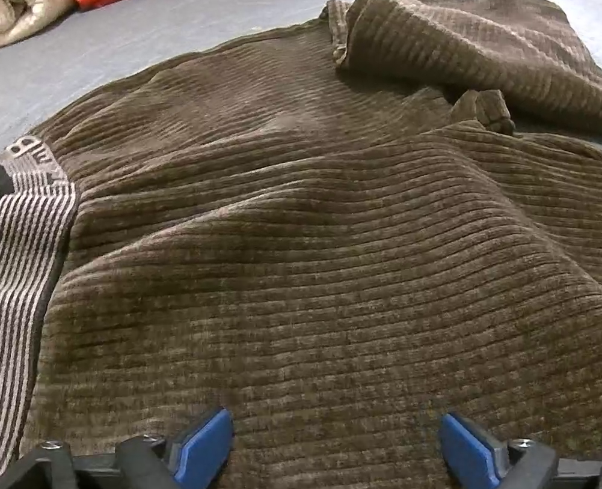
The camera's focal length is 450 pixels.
The spot at pixel (18, 89) sits 45.0 cm from the camera.
The image puts the spot at pixel (172, 293) at a depth of 18.2 cm.
In this image, the depth of the spot at pixel (448, 404) is roughly 14.9 cm.
